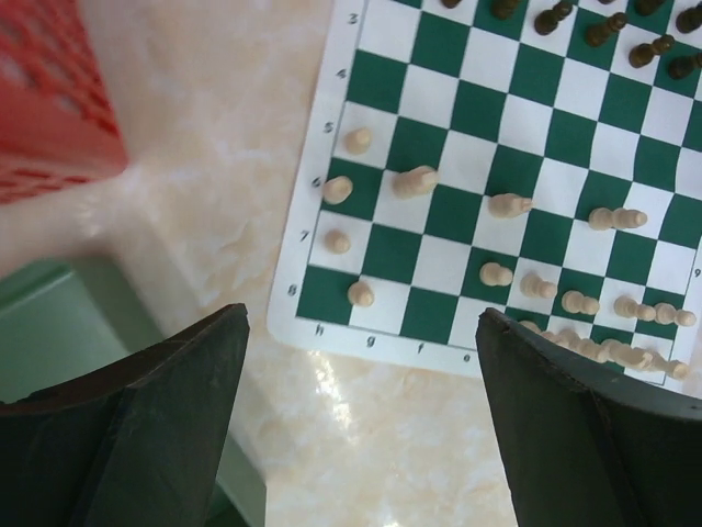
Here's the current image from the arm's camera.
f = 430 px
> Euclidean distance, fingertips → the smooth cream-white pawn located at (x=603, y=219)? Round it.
0.24 meters.
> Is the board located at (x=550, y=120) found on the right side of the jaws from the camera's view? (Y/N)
Y.
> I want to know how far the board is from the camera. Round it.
0.31 meters.
